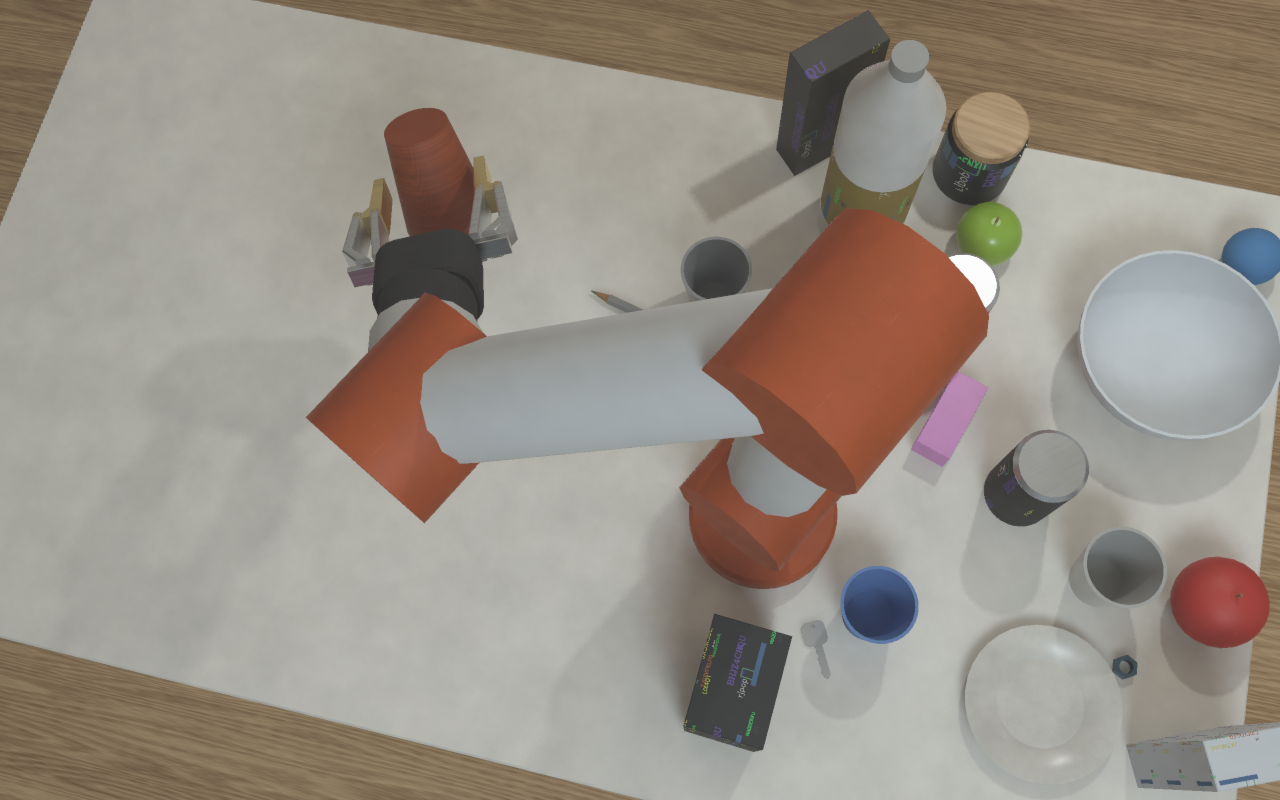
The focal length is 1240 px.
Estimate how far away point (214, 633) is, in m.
1.20
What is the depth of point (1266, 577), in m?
2.01
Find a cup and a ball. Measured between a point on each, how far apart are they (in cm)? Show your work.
Cup: at (1119, 570), depth ≈ 117.6 cm
Ball: at (1253, 254), depth ≈ 120.9 cm
Gap across the image ≈ 33.5 cm
Depth gap = 120.9 − 117.6 = 3.3 cm
Distance = √(gap across the image² + depth gap²) = √(33.5² + 3.3²) = 33.7 cm
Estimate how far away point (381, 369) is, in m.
0.81
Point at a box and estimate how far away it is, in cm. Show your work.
Position in the image: (737, 683)
Edges: (722, 741), (754, 625)
Size in the image = √((754 − 722)² + (741 − 625)²) = 120 px
Actual size ≈ 9.6 cm
Depth = focal length × actual size ÷ size in the image = 1240 × 9.6 ÷ 120 = 99.2 cm
